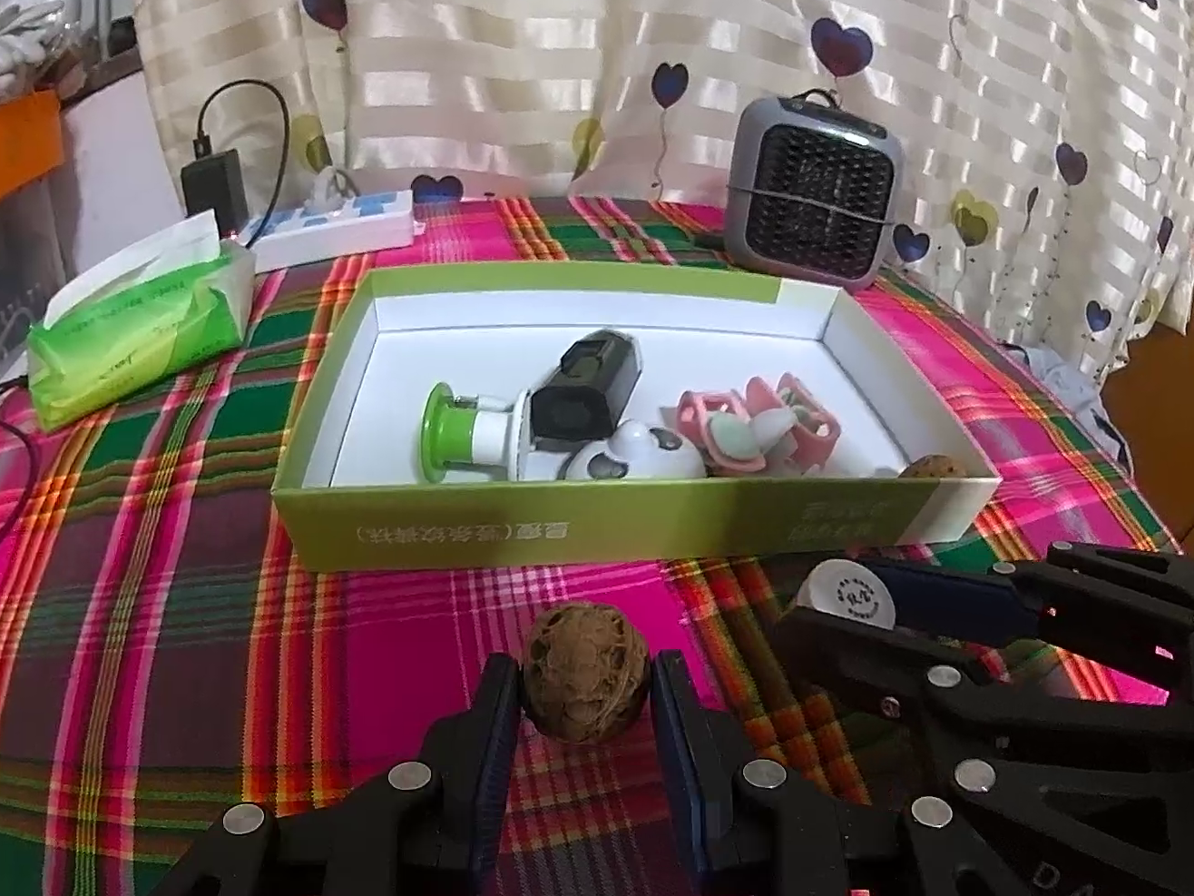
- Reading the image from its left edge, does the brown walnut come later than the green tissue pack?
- yes
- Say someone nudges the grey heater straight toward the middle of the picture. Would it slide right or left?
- left
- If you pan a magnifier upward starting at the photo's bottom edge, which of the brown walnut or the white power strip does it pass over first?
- the brown walnut
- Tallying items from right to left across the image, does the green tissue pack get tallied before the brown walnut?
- no
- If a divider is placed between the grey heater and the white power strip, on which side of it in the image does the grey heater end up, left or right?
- right
